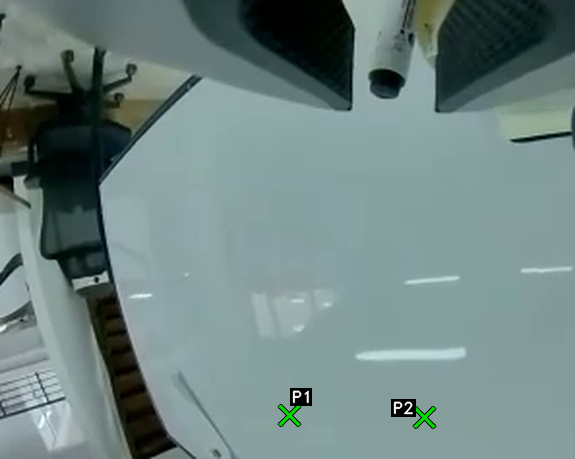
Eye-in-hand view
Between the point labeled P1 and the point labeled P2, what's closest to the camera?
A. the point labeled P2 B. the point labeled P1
A. the point labeled P2
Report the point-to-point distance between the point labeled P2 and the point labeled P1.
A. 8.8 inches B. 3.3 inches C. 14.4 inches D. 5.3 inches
A. 8.8 inches
